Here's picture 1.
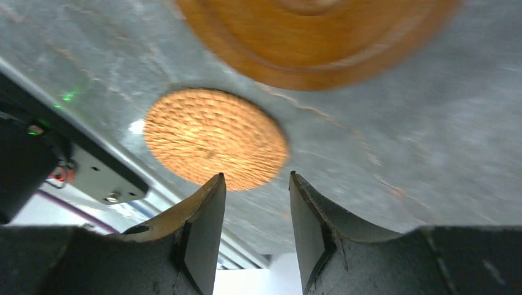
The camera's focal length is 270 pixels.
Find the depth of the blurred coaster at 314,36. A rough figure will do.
4 inches
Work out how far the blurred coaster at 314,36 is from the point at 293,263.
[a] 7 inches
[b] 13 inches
[b] 13 inches
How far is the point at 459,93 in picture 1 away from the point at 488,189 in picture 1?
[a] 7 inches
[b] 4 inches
[b] 4 inches
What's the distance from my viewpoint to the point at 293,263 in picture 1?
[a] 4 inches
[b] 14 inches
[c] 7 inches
[b] 14 inches
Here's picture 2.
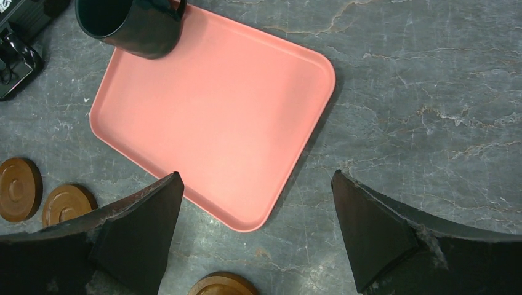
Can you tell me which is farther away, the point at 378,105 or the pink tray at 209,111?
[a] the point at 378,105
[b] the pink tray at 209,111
[b] the pink tray at 209,111
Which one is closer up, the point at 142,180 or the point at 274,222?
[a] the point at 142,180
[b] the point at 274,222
[b] the point at 274,222
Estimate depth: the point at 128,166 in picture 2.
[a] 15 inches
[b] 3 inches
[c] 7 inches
[a] 15 inches
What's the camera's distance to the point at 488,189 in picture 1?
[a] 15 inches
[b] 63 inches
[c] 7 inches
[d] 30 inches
[c] 7 inches
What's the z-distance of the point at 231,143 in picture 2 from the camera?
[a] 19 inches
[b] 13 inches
[b] 13 inches
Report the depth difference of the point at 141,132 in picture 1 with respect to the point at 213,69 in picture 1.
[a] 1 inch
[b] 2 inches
[b] 2 inches
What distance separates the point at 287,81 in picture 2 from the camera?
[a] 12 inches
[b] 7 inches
[a] 12 inches
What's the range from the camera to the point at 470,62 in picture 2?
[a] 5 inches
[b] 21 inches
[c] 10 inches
[c] 10 inches
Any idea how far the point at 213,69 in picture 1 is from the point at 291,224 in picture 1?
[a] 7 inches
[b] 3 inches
[a] 7 inches
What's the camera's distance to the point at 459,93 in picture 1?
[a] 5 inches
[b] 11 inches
[a] 5 inches
